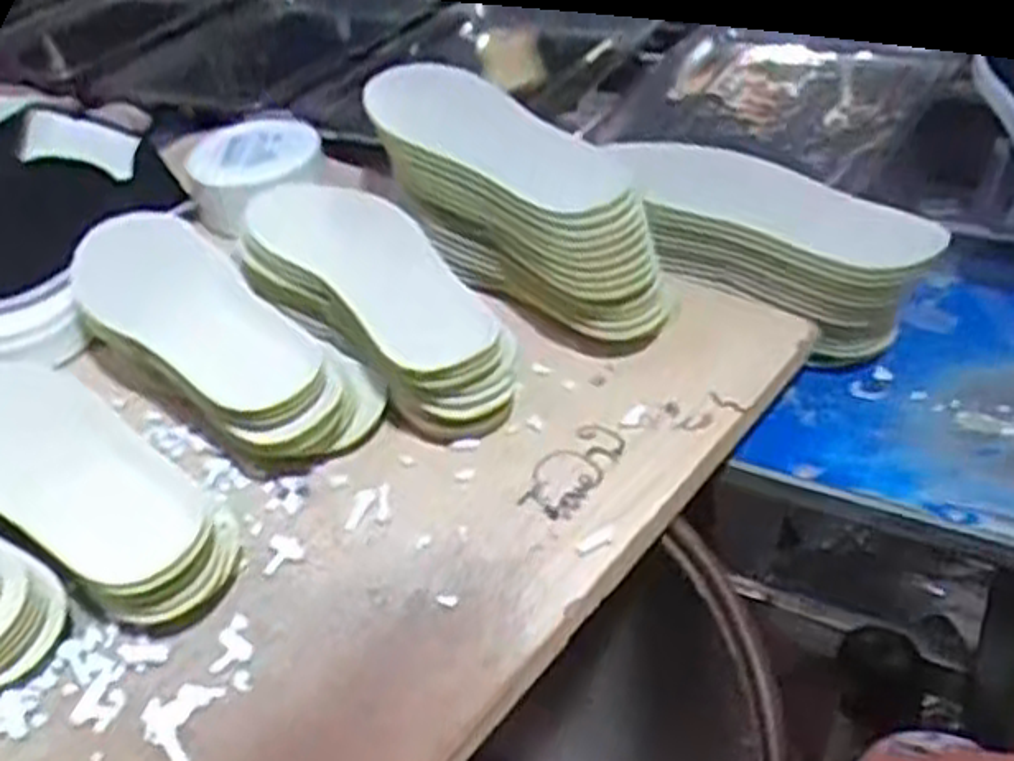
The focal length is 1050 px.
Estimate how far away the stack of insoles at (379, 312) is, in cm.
67.9
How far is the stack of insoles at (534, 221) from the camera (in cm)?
70.9
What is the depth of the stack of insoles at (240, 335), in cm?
64.9
